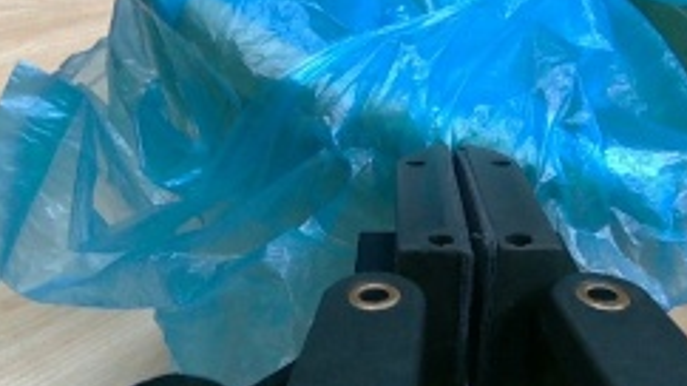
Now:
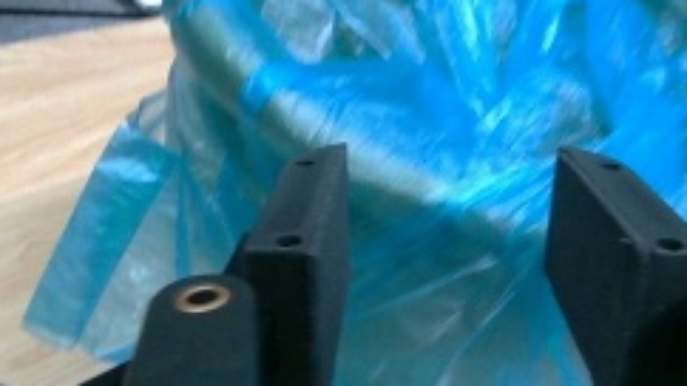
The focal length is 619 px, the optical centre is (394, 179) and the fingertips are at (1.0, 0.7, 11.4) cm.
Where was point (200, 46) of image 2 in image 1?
out of view
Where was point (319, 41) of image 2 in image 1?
out of view
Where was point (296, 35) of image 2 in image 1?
out of view
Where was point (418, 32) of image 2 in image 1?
out of view
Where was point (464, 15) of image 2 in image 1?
out of view
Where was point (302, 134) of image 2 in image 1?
[210, 33]
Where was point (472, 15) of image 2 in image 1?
out of view
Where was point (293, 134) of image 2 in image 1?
[204, 35]
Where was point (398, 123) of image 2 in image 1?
[317, 19]
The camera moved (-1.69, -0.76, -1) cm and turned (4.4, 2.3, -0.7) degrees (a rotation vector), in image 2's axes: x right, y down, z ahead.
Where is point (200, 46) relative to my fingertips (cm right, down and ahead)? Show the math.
Match in image 1: out of view, so can't triangulate
Depth ≈ 14.3 cm
Right of the camera = (x − centre x) × depth ÷ focal length = (200 − 394) × 14.3 ÷ 619 = -4.5 cm
Down from the camera = (y − centre y) × depth ÷ focal length = (46 − 179) × 14.3 ÷ 619 = -3.1 cm
Offset = (right, down, depth) − fingertips = (-4.5, -3.1, 14.3) − (1.0, 0.7, 11.4) = (-5.5, -3.8, 2.9) cm
Between the fingers? no
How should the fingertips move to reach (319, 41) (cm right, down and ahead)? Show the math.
Match in image 1: out of view, so can't triangulate
Depth ≈ 19.2 cm
Right of the camera = (x − centre x) × depth ÷ focal length = (319 − 394) × 19.2 ÷ 619 = -2.3 cm
Down from the camera = (y − centre y) × depth ÷ focal length = (41 − 179) × 19.2 ÷ 619 = -4.3 cm
Offset = (right, down, depth) − fingertips = (-2.3, -4.3, 19.2) − (1.0, 0.7, 11.4) = (-3.3, -5.0, 7.8) cm
Between the fingers? no
